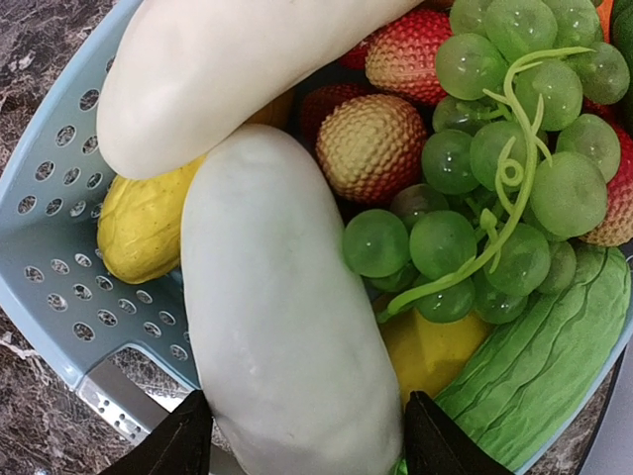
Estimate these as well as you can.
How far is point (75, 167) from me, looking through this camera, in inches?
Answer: 4.1 in.
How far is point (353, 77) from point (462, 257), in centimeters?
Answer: 10.2 cm.
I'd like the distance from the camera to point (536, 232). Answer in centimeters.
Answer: 7.3 cm.
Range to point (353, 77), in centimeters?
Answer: 14.1 cm.
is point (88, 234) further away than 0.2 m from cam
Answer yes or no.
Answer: No.
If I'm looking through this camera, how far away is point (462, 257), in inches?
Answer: 3.0 in.
